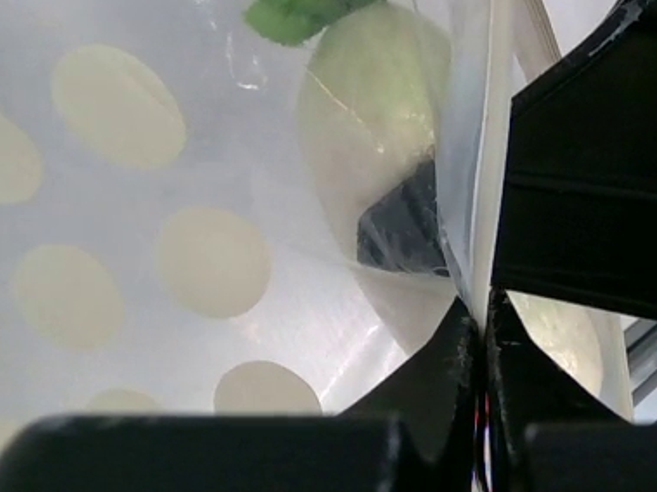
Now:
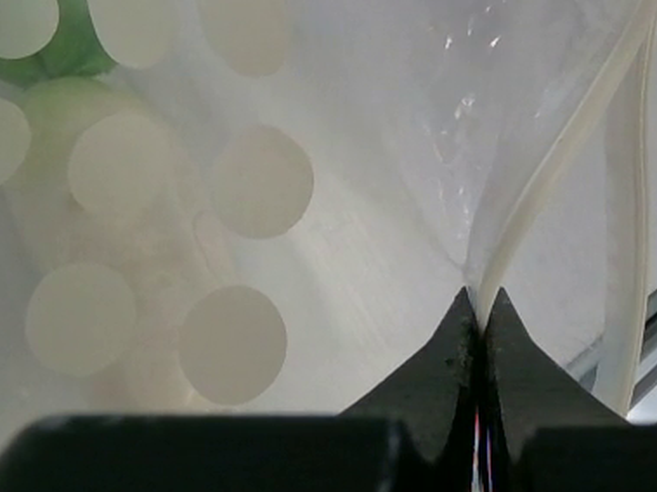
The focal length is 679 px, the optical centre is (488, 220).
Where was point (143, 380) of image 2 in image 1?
hidden
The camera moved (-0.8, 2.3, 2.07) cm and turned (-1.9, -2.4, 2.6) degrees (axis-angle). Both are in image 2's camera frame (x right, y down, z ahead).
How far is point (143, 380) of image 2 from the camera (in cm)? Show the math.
Match in image 1: hidden, so can't triangulate
Depth by eye: about 27.1 cm
